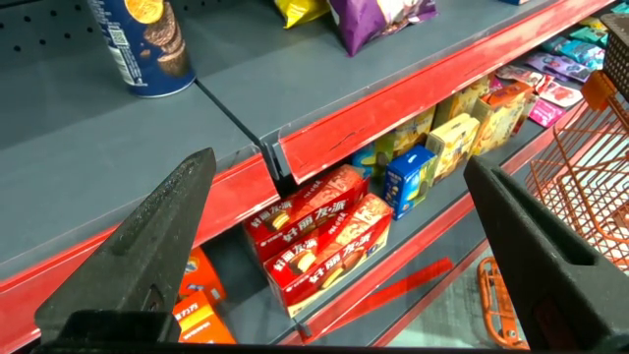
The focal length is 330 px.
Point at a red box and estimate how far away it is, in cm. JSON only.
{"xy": [326, 255], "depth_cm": 52.1}
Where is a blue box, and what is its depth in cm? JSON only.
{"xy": [409, 175], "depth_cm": 60.6}
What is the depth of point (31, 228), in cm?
20.6
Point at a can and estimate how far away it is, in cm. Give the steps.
Pixel: (141, 29)
Edges: (112, 55), (178, 25)
Span in pixels = sqrt((178 - 112)**2 + (55 - 25)**2) = 72 px
Actual span ~ 6.1 cm
Distance from the camera = focal length * actual span / span in pixels = 330 * 6.1 / 72 = 28.0 cm
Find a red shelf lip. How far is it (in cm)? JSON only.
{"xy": [317, 146], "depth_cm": 27.5}
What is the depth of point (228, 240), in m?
0.66
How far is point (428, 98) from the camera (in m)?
0.33
